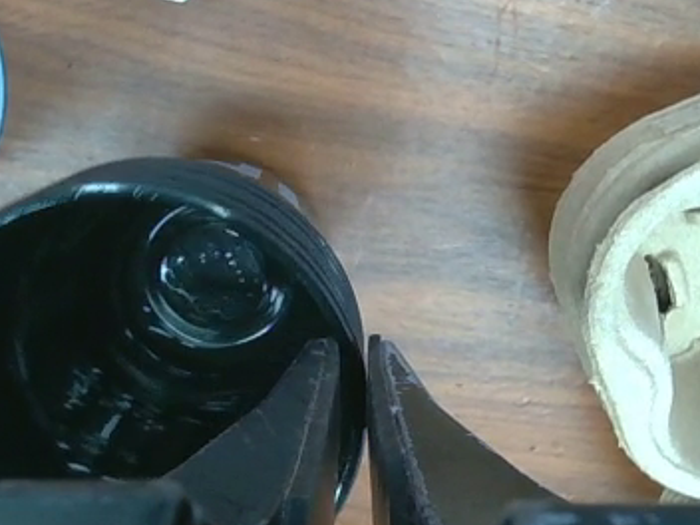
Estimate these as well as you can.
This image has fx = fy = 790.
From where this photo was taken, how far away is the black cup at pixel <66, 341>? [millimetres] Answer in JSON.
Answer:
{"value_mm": 192}
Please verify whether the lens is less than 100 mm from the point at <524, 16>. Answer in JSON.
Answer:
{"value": false}
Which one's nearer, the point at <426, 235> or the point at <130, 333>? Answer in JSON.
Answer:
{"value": "point at <130, 333>"}
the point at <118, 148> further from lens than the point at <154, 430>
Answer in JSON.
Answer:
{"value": true}
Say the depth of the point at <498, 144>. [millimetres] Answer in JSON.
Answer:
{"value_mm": 257}
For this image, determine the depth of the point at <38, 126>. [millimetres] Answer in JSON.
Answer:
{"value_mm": 256}
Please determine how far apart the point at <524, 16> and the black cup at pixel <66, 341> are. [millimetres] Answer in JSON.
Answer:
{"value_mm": 164}
